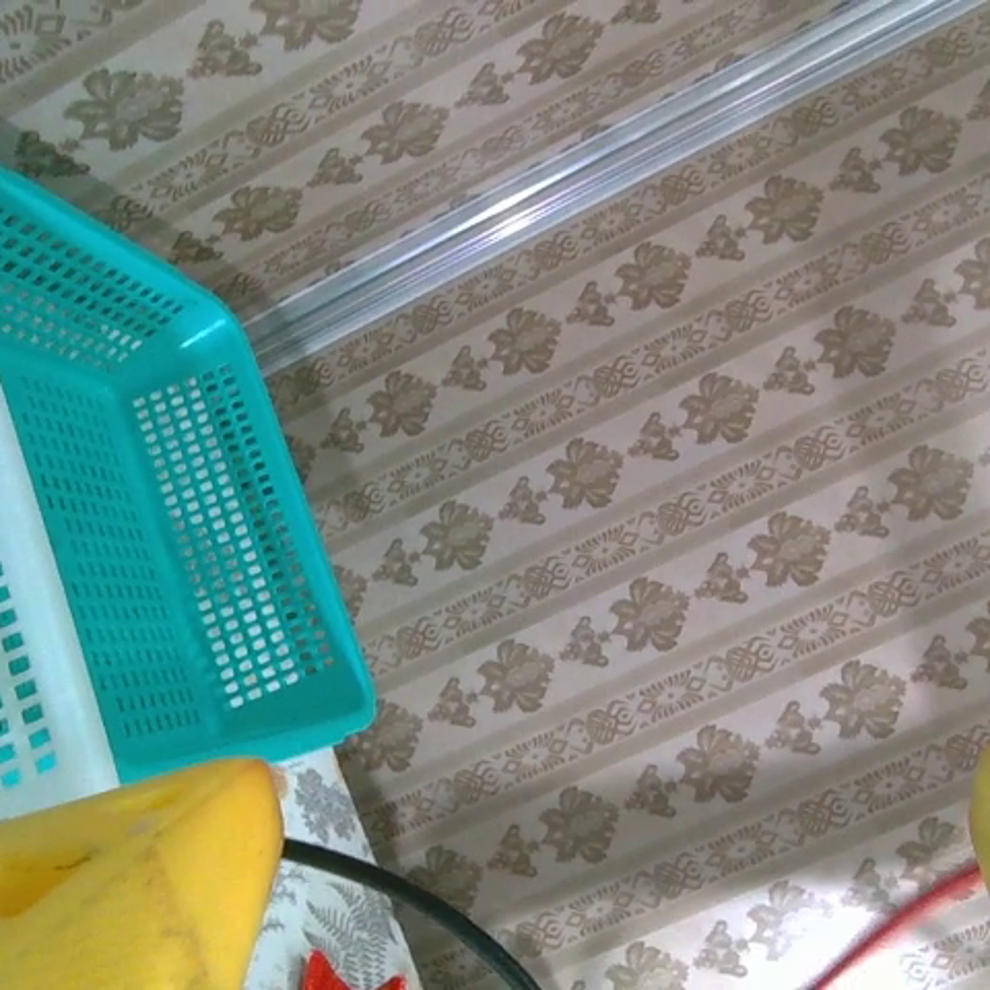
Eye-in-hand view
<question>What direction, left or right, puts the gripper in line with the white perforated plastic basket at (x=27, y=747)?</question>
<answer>Pretty sure it's left.</answer>
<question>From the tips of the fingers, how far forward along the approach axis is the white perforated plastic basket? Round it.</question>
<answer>Estimated 17 cm.</answer>
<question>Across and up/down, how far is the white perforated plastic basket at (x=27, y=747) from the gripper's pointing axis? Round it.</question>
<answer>Move 23 cm left and 15 cm down.</answer>
